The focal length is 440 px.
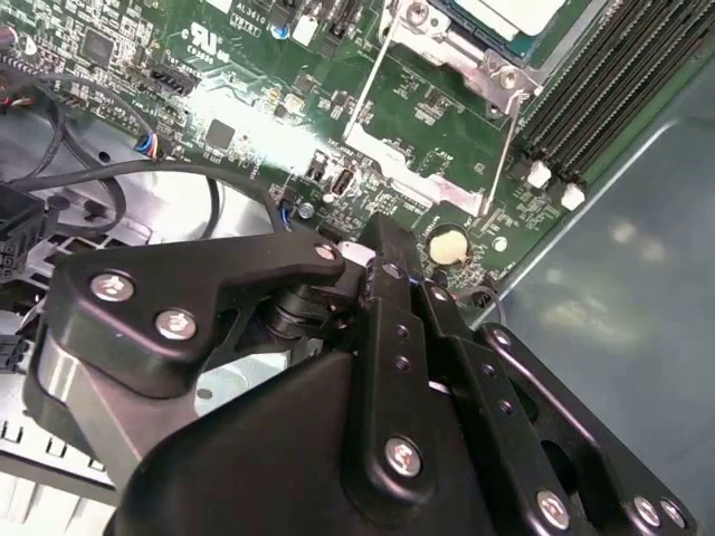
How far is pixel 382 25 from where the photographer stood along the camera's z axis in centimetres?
17.7

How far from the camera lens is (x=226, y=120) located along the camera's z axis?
0.656 ft

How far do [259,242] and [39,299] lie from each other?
142mm

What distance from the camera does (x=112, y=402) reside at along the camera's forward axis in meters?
0.067

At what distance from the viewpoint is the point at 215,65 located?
18.8cm

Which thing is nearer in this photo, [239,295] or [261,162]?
[239,295]

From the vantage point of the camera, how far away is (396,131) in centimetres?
20.1

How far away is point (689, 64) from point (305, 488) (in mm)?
223

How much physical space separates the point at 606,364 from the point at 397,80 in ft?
0.536

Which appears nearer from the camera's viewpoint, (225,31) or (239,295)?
(239,295)

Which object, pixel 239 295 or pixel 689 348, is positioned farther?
pixel 689 348

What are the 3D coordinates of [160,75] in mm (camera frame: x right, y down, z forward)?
(-82, -79, 183)

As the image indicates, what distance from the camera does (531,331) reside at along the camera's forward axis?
20.9 cm

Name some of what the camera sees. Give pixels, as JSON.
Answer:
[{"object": "cpu", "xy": [505, 15]}]

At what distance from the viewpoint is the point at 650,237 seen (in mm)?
174

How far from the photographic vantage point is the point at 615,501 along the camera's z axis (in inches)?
3.32

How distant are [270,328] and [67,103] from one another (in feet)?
0.536

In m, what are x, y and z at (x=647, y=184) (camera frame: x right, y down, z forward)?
(0.124, -0.034, 0.186)
